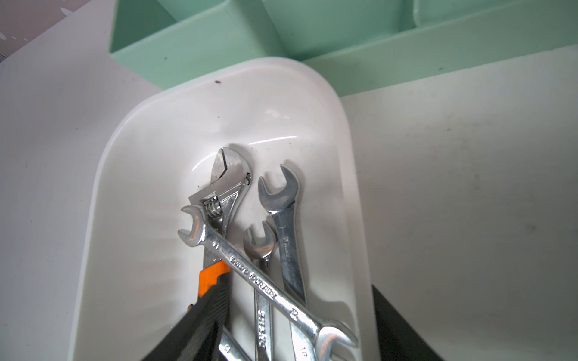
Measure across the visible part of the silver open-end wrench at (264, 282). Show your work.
Physical size ~ 12.2 cm
Edge pixels: (192, 220), (333, 343)
Size in pixels = sqrt((333 - 192)**2 + (343 - 220)**2) = 187 px
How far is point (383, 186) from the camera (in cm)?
13.2
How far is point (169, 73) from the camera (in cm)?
12.9
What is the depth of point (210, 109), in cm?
14.2
